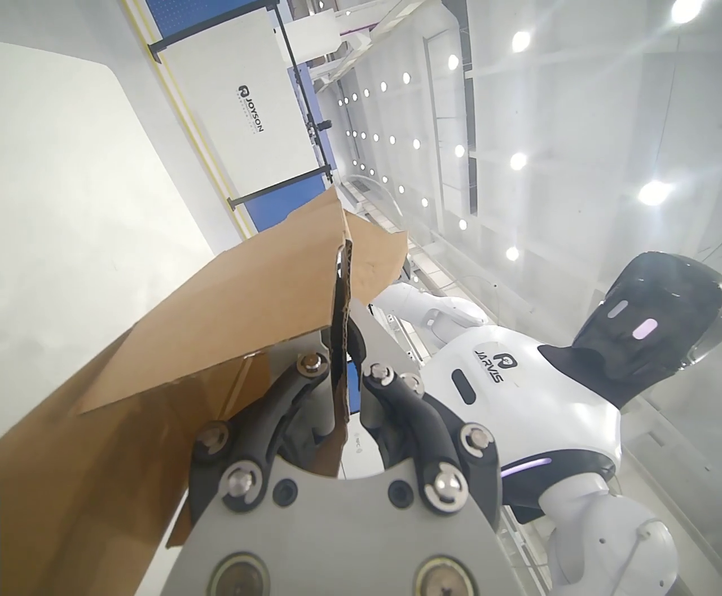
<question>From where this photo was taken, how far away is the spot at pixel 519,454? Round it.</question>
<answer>The depth is 36 centimetres.</answer>
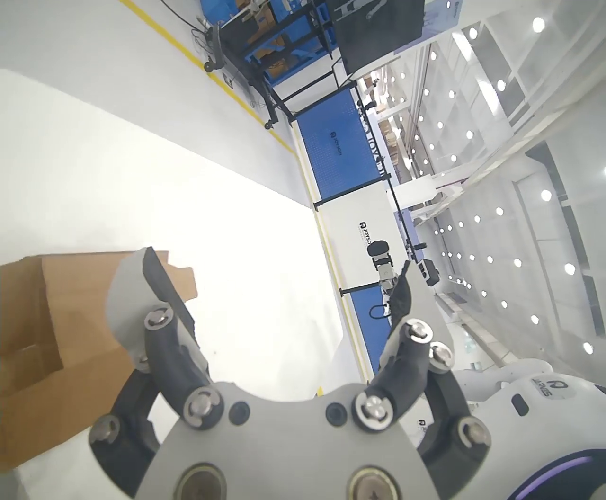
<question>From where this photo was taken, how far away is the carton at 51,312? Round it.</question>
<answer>The depth is 15 centimetres.</answer>
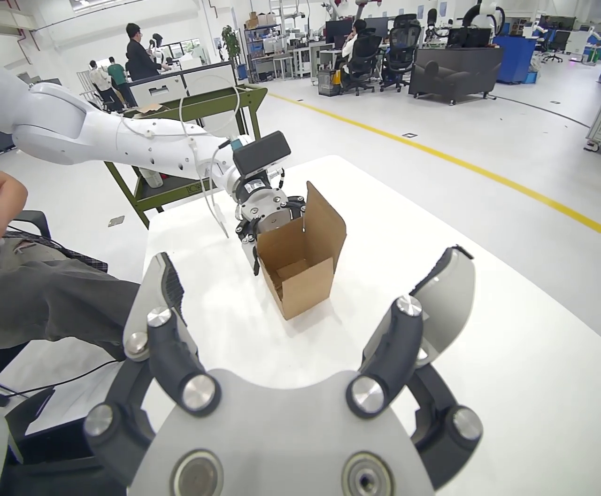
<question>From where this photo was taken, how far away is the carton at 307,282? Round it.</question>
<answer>The depth is 30 centimetres.</answer>
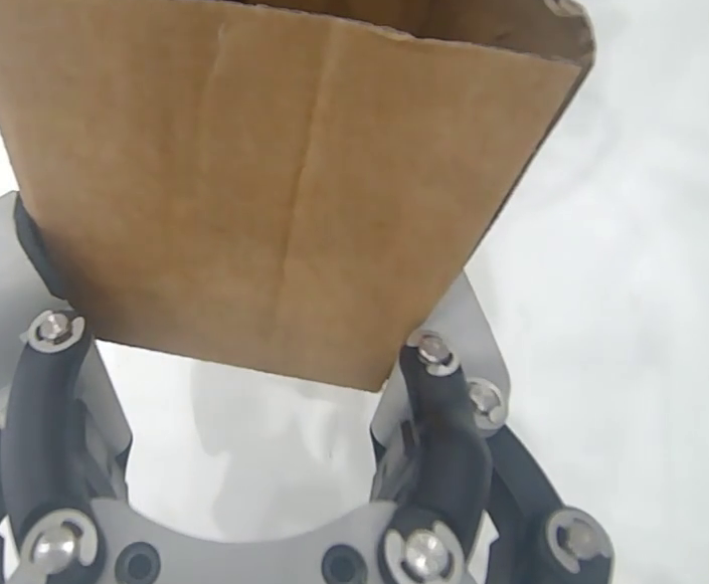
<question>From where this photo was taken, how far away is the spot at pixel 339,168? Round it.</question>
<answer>The depth is 7 centimetres.</answer>
